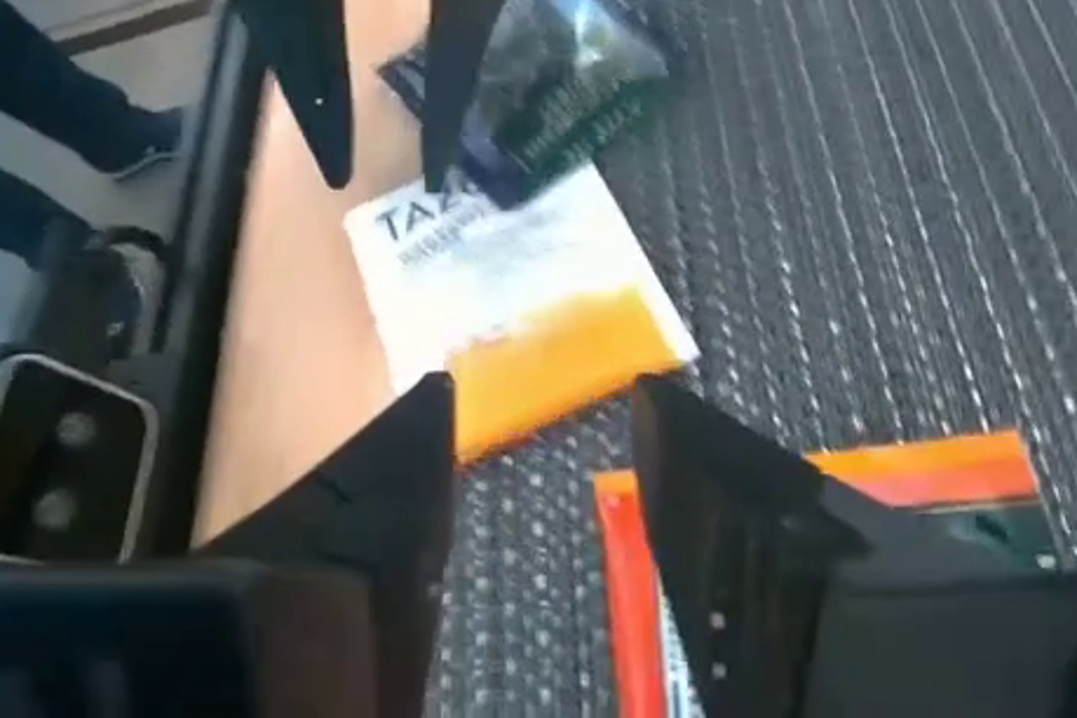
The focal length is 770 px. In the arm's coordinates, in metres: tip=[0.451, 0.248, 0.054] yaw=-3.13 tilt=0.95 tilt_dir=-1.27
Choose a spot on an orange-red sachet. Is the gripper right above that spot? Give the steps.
Orange-red sachet: at (932, 475)
Where the gripper would land: (631, 517)
Offset right in the image: about 0.056 m
Offset up in the image: about 0.002 m
Image right, in the arm's axes = (cos(yaw), sin(yaw)) = (cos(-3.13), sin(-3.13)) = (-1.000, -0.012)
Image up, in the arm's axes = (-sin(yaw), cos(yaw)) = (0.012, -1.000)
Move = offset right * image right + offset up * image up = 0.056 * (-1.000, -0.012) + 0.002 * (0.012, -1.000) = (-0.056, -0.003) m
New position = tip + move = (0.451, 0.248) + (-0.056, -0.003) = (0.395, 0.245) m
Length of the move = sqrt((-0.056)^2 + (-0.003)^2) = 0.056 m
Lined up (within 0.02 m)? 0.056 >= 0.02, so no
